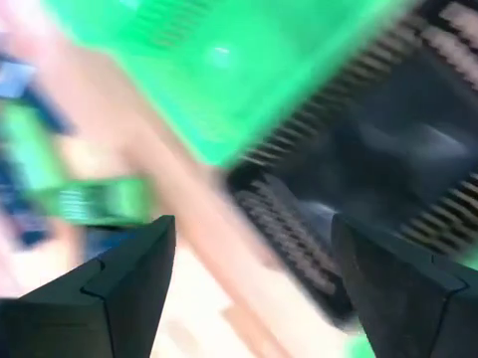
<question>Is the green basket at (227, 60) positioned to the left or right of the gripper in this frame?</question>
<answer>Left</answer>
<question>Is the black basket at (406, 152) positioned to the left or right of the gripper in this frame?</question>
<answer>Right</answer>
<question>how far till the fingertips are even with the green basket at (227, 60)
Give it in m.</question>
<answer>0.154 meters</answer>
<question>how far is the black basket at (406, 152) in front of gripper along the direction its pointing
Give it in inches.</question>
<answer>3.9 inches</answer>
